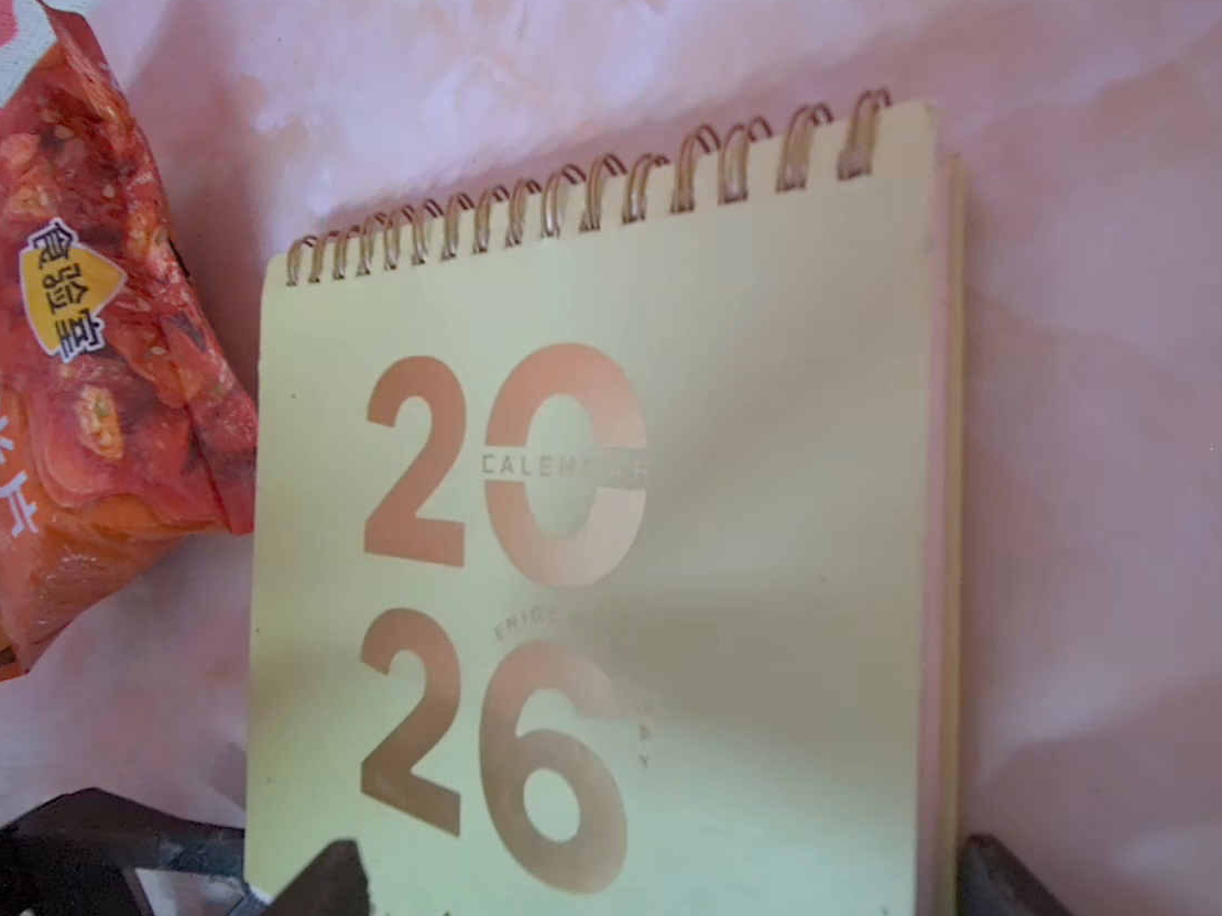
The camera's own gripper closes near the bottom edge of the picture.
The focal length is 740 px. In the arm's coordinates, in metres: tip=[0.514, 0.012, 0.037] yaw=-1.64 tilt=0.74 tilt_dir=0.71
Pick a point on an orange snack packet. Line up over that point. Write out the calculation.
Orange snack packet: at (85, 401)
Going straight down, the gripper lands at: (673, 872)
Gap right in the image ≈ -0.148 m
Gap up in the image ≈ 0.067 m
Image right, in the arm's axes = (cos(yaw), sin(yaw)) = (cos(-1.64), sin(-1.64)) = (-0.069, -0.998)
Image up, in the arm's axes = (-sin(yaw), cos(yaw)) = (0.998, -0.069)
Move = gap right × image right + gap up × image up = -0.148 × (-0.069, -0.998) + 0.067 × (0.998, -0.069) = (0.077, 0.143) m
Target = tip + move = (0.514, 0.012) + (0.077, 0.143) = (0.591, 0.155) m
Distance to move = √(0.077² + 0.143²) = 0.162 m
Lined up already (within 0.02 m)? 0.162 ≥ 0.02, so no
